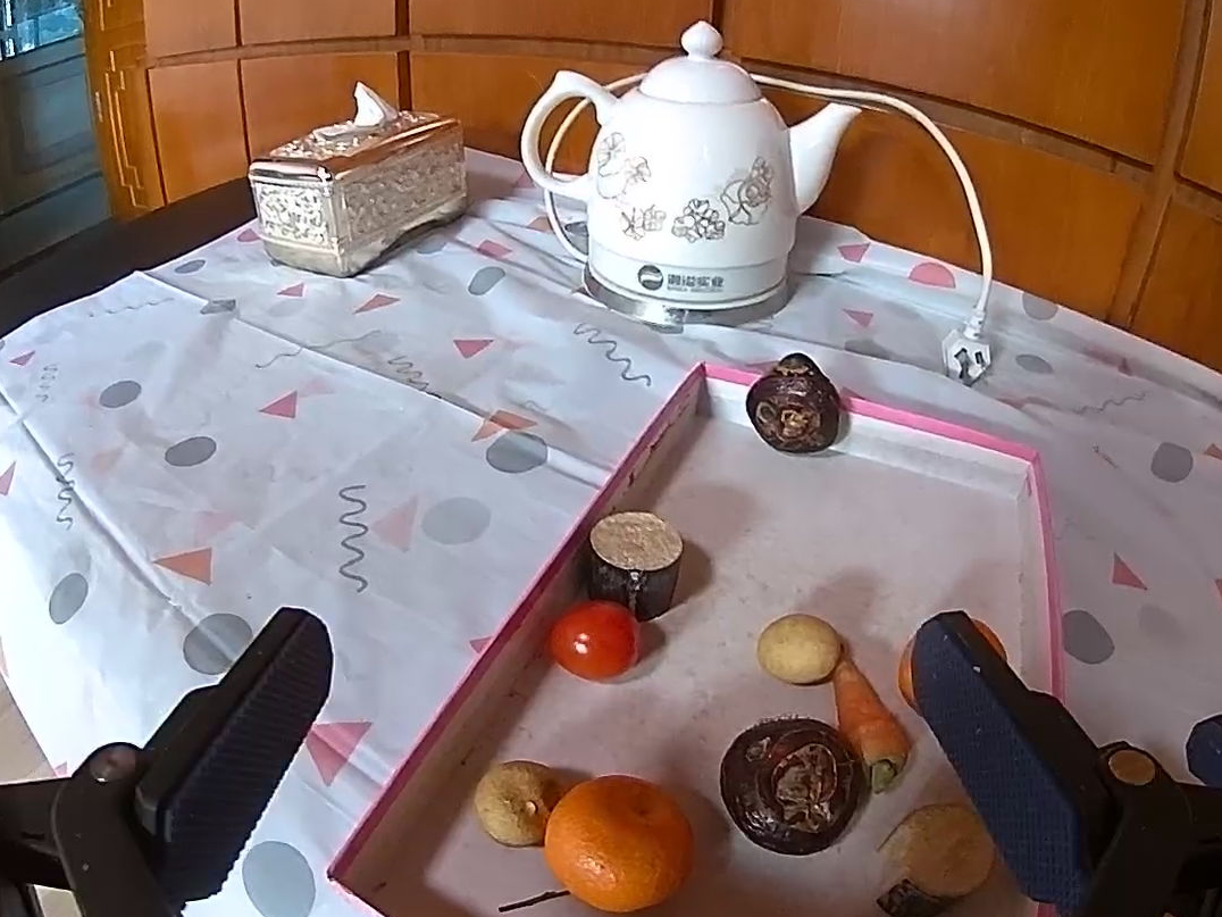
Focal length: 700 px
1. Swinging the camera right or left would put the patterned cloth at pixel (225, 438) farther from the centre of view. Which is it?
right
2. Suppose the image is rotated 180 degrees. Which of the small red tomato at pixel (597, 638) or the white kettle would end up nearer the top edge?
the small red tomato
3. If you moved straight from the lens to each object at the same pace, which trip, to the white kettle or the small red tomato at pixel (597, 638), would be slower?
the white kettle
